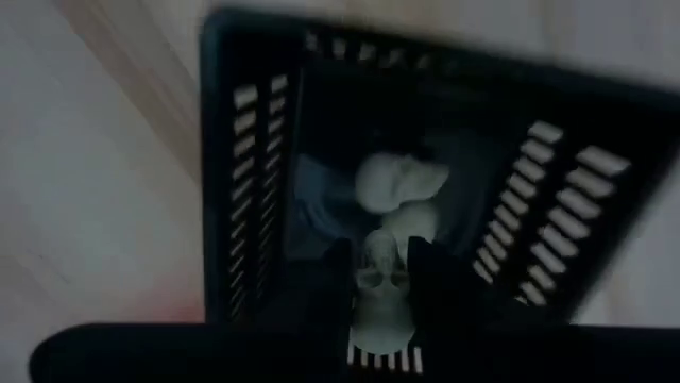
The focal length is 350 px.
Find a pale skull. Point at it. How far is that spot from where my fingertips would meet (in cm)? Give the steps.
Where the fingertips would meet: pixel (373, 252), depth ≈ 10.9 cm
Pale skull: pixel (397, 179), depth ≈ 12.3 cm
Forward = object depth − fingertip depth = 12.3 − 10.9 = 1.4 cm
Right of the fingertips ≈ 1.0 cm
Down from the fingertips ≈ -2.4 cm
Total distance = √(forward² + right² + down²) = √(1.4² + 1.0² + (-2.4)²) = 3.0 cm
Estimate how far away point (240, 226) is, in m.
0.102
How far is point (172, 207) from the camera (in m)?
0.158
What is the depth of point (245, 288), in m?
0.115
